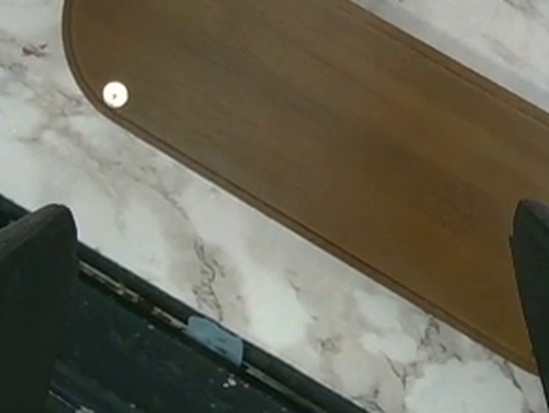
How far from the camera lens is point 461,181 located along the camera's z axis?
12.33 inches

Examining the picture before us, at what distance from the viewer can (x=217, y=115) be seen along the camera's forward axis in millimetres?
333

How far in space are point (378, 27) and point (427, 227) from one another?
8.9cm

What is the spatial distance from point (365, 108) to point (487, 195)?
64 millimetres

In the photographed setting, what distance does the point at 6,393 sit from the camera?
12.2 cm

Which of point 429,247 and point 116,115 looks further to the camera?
point 116,115

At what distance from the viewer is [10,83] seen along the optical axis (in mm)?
383

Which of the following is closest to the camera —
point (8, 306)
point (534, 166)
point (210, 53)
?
point (8, 306)

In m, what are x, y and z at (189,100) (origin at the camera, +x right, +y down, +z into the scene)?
(-0.038, -0.048, 0.334)

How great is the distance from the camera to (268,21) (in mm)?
319

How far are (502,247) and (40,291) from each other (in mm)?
227

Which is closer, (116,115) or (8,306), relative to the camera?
(8,306)

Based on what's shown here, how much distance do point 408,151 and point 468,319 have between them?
78mm

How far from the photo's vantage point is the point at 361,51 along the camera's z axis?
312mm

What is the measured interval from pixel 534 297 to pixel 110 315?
0.296m

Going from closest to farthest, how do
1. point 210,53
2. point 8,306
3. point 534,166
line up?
1. point 8,306
2. point 534,166
3. point 210,53

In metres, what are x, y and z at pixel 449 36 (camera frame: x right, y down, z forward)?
(0.080, -0.077, 0.328)

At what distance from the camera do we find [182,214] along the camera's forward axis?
374 mm

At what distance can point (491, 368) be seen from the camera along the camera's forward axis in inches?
13.90

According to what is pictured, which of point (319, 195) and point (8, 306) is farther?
point (319, 195)

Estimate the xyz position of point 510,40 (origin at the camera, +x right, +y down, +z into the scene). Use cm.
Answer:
(10.6, -7.5, 32.2)

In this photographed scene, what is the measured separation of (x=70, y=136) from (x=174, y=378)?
0.439ft

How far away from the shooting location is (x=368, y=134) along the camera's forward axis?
0.318 metres
